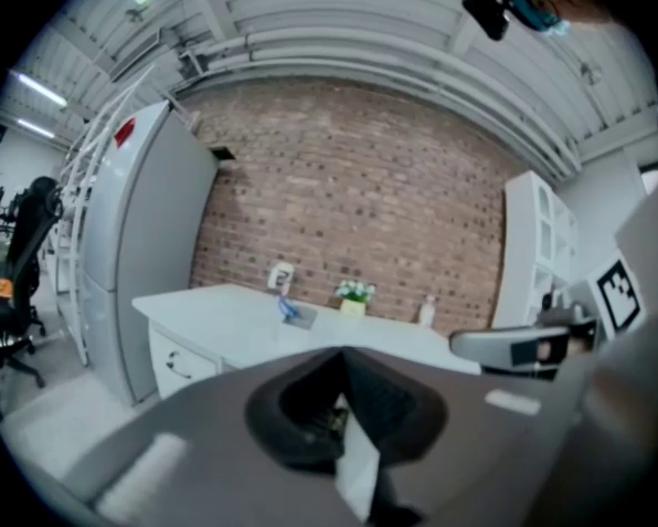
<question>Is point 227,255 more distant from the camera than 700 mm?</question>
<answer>yes</answer>
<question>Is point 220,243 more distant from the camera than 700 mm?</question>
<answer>yes</answer>
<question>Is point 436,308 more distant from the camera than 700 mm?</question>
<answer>yes</answer>
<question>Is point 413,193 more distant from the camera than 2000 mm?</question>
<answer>no</answer>
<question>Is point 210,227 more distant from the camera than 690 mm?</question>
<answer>yes</answer>
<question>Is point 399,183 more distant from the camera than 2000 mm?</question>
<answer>no</answer>
